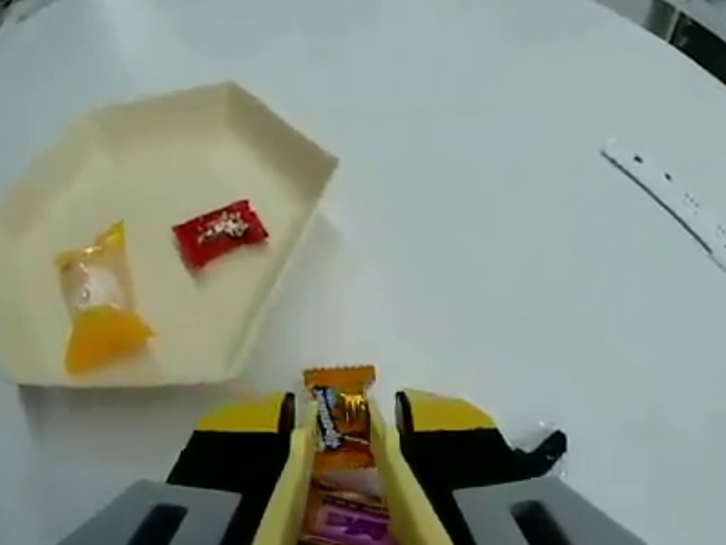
depth of the orange-wrapped candy located at (340, 409)
Tell me briefly.
Its depth is about 0.124 m.
For this image, determine the depth of the spot at pixel (650, 427). Tell me briefly.
About 0.147 m from the camera.
In terms of distance from the camera, by what margin does the spot at pixel (422, 11) exceed the spot at pixel (540, 398)? Tell me briefly.
The gap is 0.235 m.
